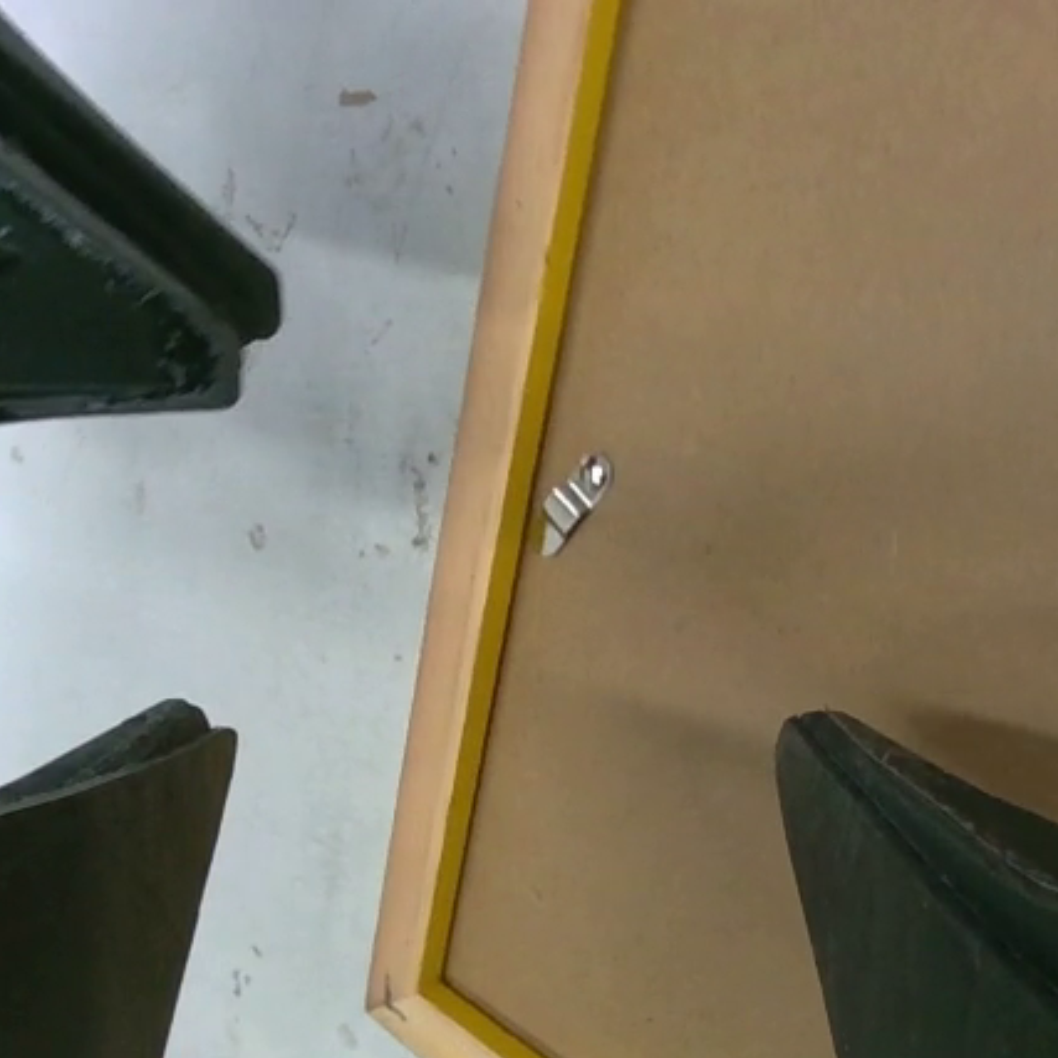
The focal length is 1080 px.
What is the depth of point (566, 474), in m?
0.202
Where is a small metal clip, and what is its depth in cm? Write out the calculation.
Pixel: (568, 501)
Edge pixels: (543, 535), (604, 460)
Size in the image = sqrt((604 - 543)^2 + (535 - 460)^2) = 97 px
Physical size ≈ 1.9 cm
Depth = focal length * physical size / size in the image = 1080 * 1.9 / 97 = 21.2 cm
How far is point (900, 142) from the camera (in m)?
0.157
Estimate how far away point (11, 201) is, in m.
0.151
